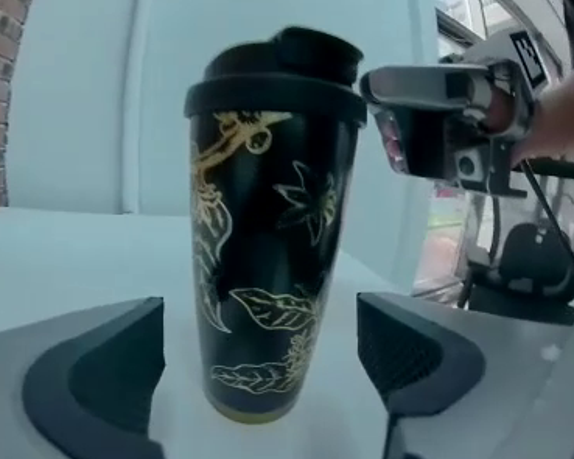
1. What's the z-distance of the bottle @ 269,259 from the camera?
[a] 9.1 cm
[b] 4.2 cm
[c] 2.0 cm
[a] 9.1 cm
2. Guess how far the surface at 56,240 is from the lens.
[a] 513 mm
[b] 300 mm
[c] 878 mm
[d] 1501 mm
[b] 300 mm
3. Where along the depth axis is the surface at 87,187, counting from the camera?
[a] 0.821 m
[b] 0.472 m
[b] 0.472 m
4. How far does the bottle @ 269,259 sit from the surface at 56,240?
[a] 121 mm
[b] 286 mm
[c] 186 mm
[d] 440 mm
[d] 440 mm
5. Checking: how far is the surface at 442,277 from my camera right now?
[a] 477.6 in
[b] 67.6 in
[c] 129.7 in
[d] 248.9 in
[b] 67.6 in
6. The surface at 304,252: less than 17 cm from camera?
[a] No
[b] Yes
[b] Yes
